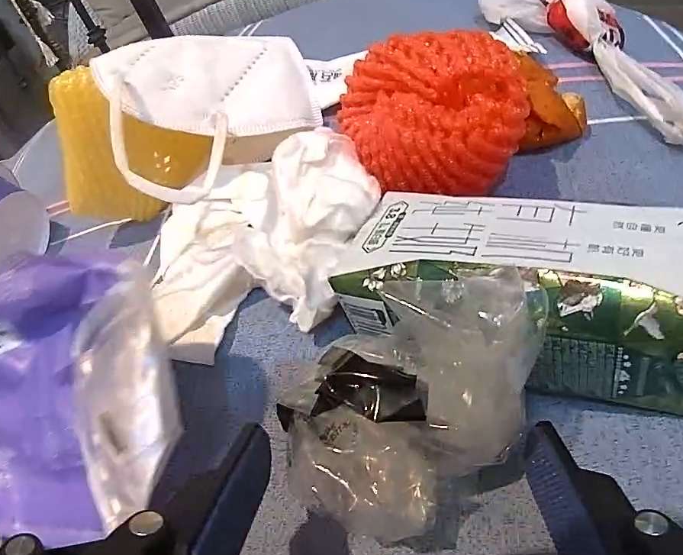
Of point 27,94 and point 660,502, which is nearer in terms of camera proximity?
point 660,502

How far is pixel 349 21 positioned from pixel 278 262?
0.246 metres

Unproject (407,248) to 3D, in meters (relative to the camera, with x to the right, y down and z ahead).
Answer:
(0.018, -0.008, 0.130)

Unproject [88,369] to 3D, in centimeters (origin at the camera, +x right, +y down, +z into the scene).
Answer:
(-7.2, 2.4, 11.8)

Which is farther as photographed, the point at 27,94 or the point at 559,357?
the point at 27,94

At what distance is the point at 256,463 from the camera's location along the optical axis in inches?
3.98

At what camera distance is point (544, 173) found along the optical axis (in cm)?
18.4

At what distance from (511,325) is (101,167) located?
200 mm

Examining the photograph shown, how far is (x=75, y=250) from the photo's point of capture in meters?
0.273

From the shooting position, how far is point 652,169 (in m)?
0.166

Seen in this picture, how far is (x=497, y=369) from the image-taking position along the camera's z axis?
97mm

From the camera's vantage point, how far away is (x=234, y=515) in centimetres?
8.5

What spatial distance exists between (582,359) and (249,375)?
0.388ft

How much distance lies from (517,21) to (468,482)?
0.249 m

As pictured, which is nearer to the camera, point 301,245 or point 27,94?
point 301,245

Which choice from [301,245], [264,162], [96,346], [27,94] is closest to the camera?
[96,346]

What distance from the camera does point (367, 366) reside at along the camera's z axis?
103 mm

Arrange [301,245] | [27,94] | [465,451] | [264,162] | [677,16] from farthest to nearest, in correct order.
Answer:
[677,16], [27,94], [264,162], [301,245], [465,451]

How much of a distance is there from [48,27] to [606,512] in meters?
1.081

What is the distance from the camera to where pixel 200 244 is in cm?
19.6

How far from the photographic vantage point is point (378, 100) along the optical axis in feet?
0.579

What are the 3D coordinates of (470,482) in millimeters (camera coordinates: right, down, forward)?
(36, 58, 121)

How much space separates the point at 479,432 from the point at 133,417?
8.6 cm
